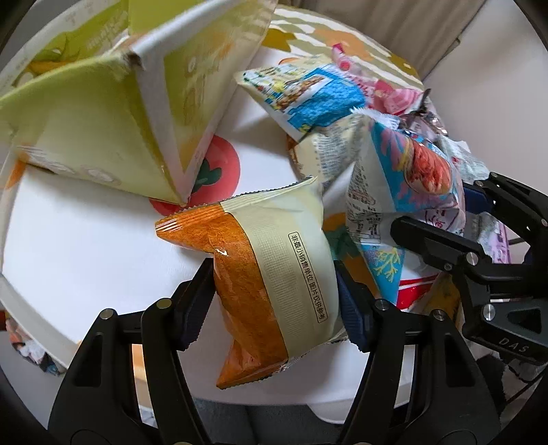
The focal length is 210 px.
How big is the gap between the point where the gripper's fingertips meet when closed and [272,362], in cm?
6.1

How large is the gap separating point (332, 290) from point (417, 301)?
0.243 feet

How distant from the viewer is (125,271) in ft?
0.368

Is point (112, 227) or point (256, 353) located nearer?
point (256, 353)

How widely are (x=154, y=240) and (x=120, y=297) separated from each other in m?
0.049

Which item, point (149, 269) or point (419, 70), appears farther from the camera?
point (419, 70)

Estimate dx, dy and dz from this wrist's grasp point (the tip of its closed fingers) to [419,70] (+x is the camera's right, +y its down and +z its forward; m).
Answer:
(0.776, -0.789, 0.595)

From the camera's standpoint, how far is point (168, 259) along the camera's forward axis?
0.124m

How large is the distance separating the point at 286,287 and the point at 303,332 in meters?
0.026

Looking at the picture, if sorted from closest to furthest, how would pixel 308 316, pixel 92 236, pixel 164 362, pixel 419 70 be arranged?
pixel 164 362
pixel 308 316
pixel 92 236
pixel 419 70

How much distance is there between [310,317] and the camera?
3.42 inches

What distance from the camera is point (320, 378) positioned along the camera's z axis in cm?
11.9

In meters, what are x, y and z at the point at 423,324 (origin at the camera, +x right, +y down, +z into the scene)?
(0.061, 0.046, 0.060)

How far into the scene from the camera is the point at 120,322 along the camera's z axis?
0.062 m

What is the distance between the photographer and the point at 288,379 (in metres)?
0.115

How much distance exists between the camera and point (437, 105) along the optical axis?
2.348ft

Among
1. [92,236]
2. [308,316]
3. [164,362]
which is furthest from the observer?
[92,236]

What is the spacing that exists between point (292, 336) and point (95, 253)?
5.58 inches

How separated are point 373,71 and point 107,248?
83.0 centimetres

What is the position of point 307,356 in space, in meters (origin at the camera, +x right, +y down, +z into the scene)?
(0.025, 0.105, 0.125)

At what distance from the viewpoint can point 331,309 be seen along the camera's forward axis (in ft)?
0.293

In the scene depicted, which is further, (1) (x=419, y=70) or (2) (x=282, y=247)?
(1) (x=419, y=70)

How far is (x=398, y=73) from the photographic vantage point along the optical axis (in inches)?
24.21

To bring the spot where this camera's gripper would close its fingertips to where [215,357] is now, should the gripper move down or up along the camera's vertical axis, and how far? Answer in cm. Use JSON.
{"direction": "down", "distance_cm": 6.3}

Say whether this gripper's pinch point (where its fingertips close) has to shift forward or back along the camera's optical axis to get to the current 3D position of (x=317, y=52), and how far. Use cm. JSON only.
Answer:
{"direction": "forward", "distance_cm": 38.3}

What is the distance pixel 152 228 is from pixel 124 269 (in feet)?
0.118

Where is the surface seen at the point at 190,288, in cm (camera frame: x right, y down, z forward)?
(-3.7, 3.4, 8.4)
